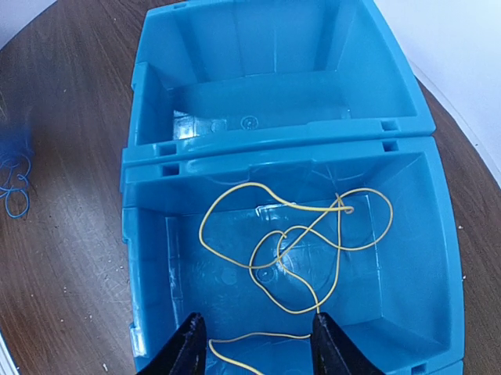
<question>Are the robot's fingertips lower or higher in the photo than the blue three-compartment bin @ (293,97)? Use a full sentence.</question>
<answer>The robot's fingertips are lower in the photo.</answer>
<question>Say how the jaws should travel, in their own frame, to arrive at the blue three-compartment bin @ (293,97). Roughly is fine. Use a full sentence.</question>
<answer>In the end effector's own frame, reaching the blue three-compartment bin @ (293,97) takes a move of 2 in right, 3 in up and 9 in forward.</answer>
